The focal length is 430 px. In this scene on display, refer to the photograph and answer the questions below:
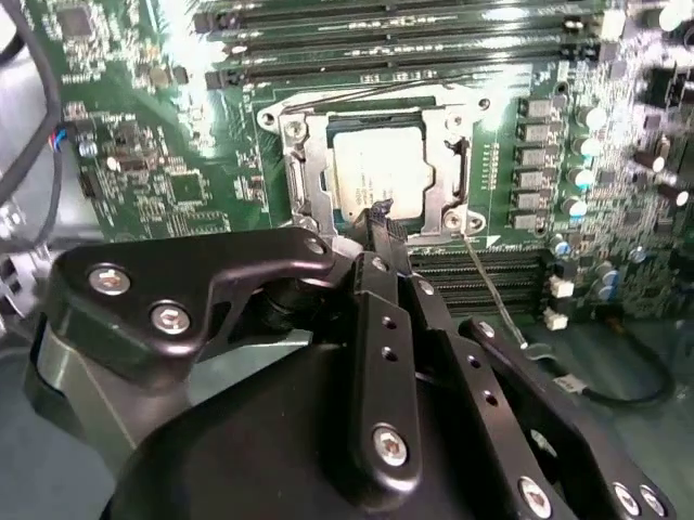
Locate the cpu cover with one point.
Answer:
(307, 179)

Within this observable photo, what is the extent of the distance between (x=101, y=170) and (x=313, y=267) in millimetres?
152

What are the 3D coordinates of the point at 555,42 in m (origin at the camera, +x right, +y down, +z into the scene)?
(0.083, -0.085, 0.168)

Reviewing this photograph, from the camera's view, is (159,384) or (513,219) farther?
(513,219)

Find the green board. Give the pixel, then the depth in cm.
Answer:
(162, 163), 20.2 cm

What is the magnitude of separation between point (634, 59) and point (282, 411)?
196mm

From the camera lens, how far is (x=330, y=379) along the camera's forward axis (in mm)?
82

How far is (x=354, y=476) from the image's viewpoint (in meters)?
0.060

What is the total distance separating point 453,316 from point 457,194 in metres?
0.071

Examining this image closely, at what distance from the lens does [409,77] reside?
179mm

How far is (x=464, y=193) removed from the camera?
196 millimetres

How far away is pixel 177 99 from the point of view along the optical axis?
0.617 feet

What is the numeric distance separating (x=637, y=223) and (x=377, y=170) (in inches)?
5.13

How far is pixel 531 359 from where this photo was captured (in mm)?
214

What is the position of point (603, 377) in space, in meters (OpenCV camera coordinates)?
(0.123, 0.057, 0.202)

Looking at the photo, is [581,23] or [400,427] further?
[581,23]

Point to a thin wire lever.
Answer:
[500,304]

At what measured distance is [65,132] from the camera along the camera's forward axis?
0.180 metres

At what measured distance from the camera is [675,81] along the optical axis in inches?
6.60

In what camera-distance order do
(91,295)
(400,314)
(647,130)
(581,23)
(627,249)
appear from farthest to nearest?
(627,249) → (647,130) → (581,23) → (400,314) → (91,295)
